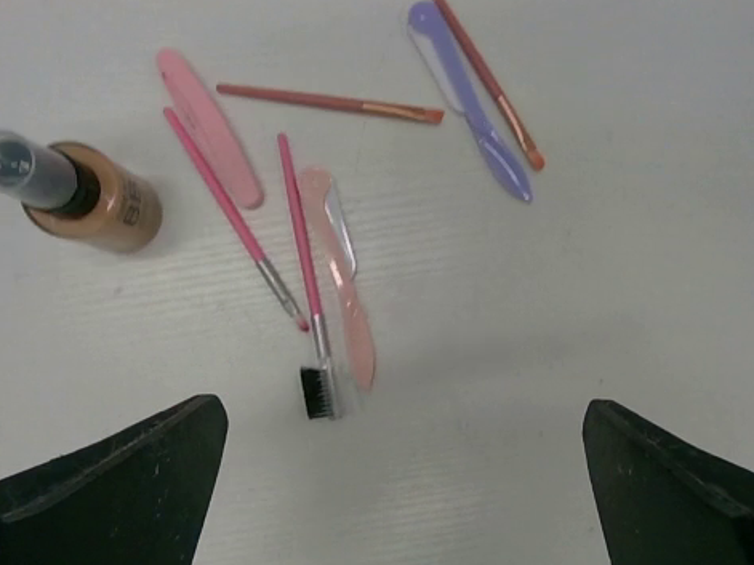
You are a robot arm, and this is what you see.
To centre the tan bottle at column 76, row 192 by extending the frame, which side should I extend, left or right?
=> Left.
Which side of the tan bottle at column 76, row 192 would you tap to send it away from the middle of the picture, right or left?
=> Right.
